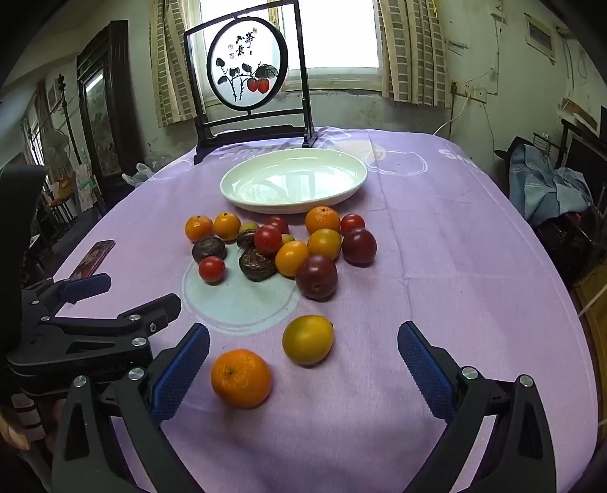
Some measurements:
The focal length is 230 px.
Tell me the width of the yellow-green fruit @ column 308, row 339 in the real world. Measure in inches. Probably around 1.5 in.
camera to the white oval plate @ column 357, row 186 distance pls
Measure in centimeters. Maybe 32.3 cm.
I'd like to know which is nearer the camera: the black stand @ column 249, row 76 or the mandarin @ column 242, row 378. The nearer one is the mandarin.
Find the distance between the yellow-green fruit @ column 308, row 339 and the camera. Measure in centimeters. About 16.3 cm.
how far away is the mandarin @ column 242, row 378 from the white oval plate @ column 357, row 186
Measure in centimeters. I'd say 28.7 cm.
